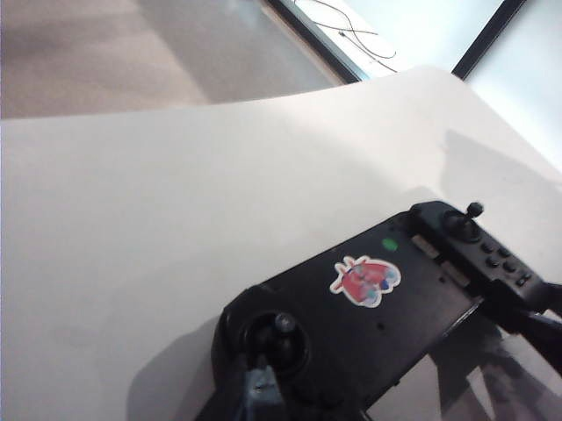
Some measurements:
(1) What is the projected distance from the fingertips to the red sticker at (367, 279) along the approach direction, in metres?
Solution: 0.130 m
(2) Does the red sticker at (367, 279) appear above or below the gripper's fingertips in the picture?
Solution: above
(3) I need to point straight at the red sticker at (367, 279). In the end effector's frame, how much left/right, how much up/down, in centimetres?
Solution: 5.7 cm to the right, 7.6 cm down
